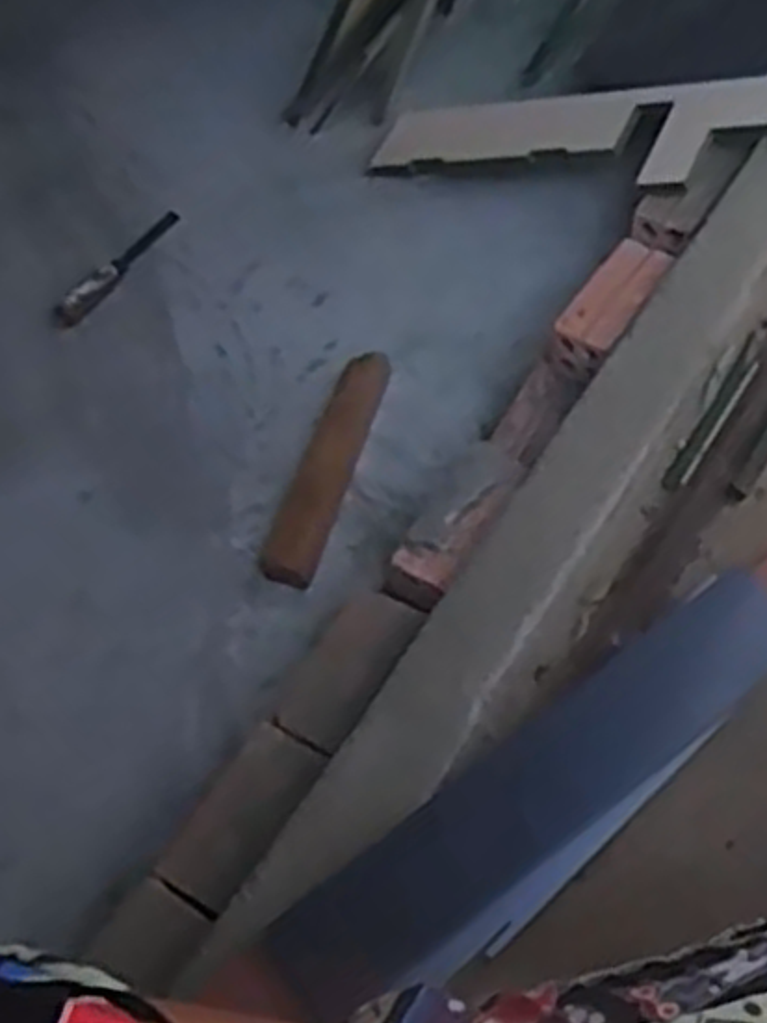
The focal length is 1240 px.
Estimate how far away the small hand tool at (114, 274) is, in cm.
167.0
